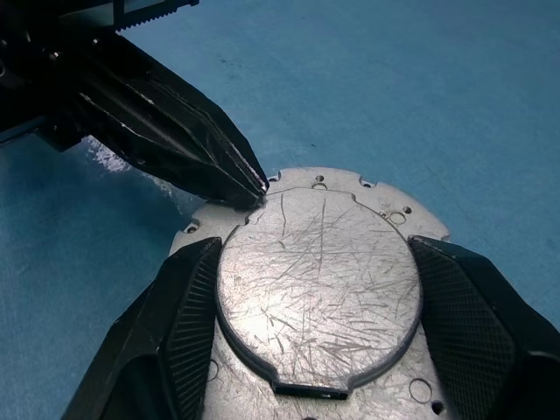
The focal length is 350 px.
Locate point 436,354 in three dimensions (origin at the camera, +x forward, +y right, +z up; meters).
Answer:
(0.082, 0.039, -0.035)

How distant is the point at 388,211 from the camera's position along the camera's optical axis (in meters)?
0.112

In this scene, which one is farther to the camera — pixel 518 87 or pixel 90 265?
pixel 518 87

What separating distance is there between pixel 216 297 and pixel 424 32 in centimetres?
28.0

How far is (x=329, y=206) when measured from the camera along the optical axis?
10.8cm

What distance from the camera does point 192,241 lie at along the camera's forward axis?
0.104 metres

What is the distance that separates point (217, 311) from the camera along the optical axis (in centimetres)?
8.9

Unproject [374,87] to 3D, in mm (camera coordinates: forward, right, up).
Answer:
(222, 64, 79)

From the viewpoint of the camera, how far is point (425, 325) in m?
0.088

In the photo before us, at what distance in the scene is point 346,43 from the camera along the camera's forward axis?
25.2 cm

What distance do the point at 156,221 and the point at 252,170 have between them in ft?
0.205

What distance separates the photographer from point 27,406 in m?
0.108

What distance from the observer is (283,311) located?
86 millimetres

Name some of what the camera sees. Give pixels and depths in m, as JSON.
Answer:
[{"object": "lid", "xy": [319, 284], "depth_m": 0.090}]

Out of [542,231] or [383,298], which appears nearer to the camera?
[383,298]

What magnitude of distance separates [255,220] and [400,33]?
24.0cm

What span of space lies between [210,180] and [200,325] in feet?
0.153

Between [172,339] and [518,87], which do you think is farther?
[518,87]
